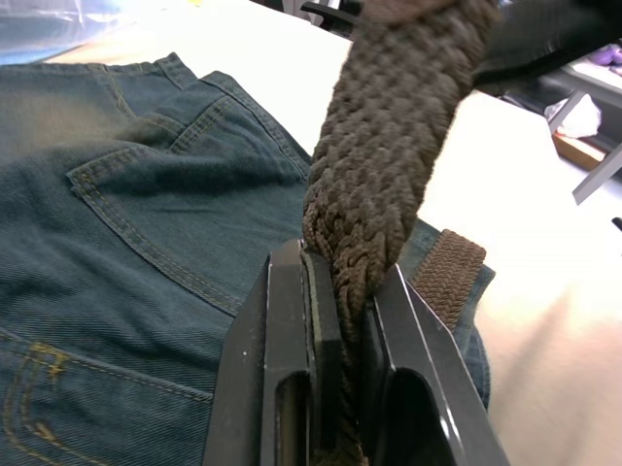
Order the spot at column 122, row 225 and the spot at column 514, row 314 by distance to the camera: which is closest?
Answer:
spot at column 122, row 225
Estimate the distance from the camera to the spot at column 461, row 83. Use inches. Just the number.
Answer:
2.6
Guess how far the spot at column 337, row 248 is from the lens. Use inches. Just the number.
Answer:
2.8
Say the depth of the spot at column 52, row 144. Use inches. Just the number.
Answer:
10.4
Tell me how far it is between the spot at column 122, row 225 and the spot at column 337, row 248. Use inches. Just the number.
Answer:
8.4
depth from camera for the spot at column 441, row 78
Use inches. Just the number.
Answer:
2.6
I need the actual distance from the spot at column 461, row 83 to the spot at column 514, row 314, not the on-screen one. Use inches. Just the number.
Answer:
10.5
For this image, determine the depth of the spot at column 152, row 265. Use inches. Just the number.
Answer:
9.0
